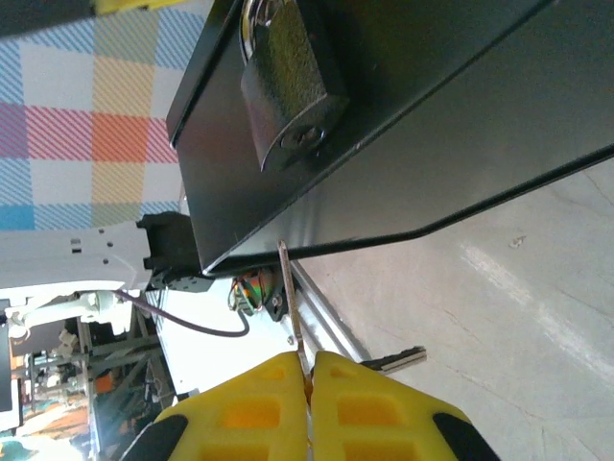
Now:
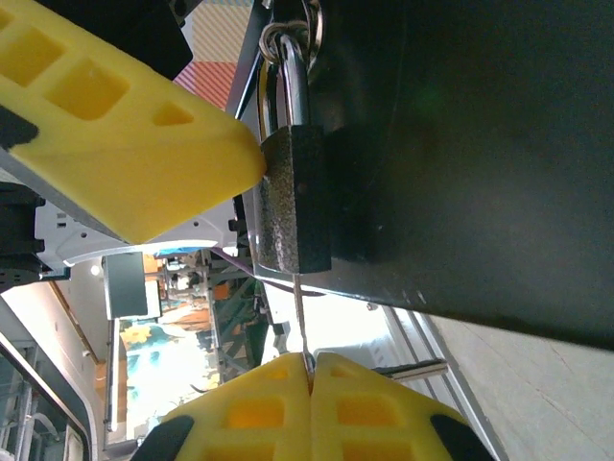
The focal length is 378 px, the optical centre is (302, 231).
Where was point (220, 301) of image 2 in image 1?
[102, 394]
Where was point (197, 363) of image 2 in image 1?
out of view
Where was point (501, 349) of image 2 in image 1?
[421, 343]
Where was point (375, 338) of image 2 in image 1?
hidden
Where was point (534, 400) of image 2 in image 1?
[456, 382]
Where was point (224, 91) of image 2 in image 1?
[123, 144]
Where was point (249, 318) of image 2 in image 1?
[139, 410]
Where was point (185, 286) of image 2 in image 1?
[55, 383]
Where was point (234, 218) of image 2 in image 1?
[149, 255]
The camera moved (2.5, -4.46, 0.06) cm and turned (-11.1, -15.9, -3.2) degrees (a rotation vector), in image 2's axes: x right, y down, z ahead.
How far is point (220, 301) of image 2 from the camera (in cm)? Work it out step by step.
Match in image 1: (102, 394)
Lens distortion: small
Corrected for the turn = (102, 394) rotated by (11.1, 15.9, 3.2) degrees = (224, 295)
Parallax in y = 295 - 301 = -6 px, too small to triangulate
Estimated depth ≈ 370.3 cm
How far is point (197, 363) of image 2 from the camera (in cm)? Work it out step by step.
Match in image 1: out of view, so can't triangulate
Estimated depth ≈ 361.5 cm
